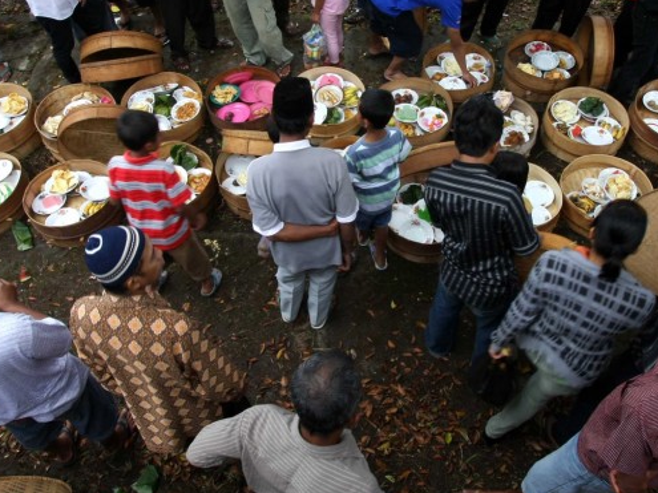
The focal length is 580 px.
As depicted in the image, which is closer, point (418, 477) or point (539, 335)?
point (539, 335)

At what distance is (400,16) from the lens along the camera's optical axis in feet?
19.2

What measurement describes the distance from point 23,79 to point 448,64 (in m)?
5.20

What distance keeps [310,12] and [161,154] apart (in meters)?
3.42

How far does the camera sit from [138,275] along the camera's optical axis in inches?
127

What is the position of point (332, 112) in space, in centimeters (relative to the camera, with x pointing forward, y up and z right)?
(599, 142, 6)

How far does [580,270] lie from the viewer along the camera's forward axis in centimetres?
308

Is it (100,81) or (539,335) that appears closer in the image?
(539,335)

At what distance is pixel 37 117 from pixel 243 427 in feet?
15.7

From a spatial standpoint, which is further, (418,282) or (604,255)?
(418,282)

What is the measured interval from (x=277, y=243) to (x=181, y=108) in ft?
9.00

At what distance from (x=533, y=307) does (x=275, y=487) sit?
1.65 metres

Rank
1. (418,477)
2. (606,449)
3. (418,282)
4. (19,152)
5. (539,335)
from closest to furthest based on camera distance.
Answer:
(606,449), (539,335), (418,477), (418,282), (19,152)

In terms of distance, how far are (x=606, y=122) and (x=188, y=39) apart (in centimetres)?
538

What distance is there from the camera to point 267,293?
17.7 ft

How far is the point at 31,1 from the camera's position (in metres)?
5.93

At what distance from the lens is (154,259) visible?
3454 mm

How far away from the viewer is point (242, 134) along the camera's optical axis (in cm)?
526

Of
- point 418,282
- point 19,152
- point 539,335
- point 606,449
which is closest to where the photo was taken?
point 606,449

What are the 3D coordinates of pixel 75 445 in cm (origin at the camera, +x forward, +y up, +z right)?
(469, -141, -181)

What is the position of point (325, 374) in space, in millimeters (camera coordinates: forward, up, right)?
(2576, -526, -2)

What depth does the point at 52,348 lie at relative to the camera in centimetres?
358

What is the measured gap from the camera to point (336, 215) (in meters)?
4.06
